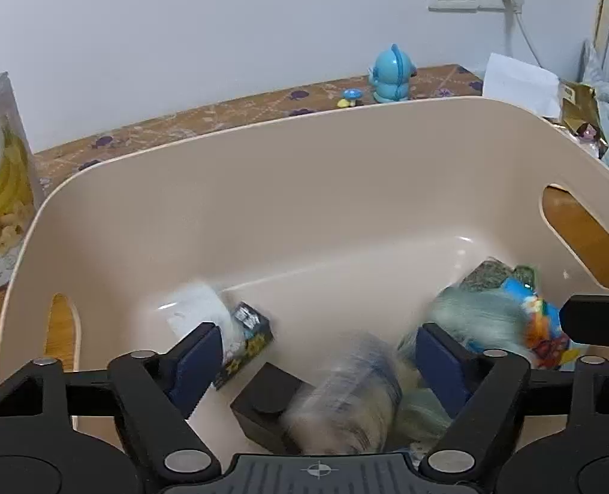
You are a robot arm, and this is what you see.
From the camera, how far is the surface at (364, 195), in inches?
11.4 inches
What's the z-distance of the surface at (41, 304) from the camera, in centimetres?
18.6 centimetres
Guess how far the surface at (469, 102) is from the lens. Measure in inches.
10.3 inches
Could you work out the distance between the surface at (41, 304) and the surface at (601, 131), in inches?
17.9 inches
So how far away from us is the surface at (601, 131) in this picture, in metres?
0.342 metres
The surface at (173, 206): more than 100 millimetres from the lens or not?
yes
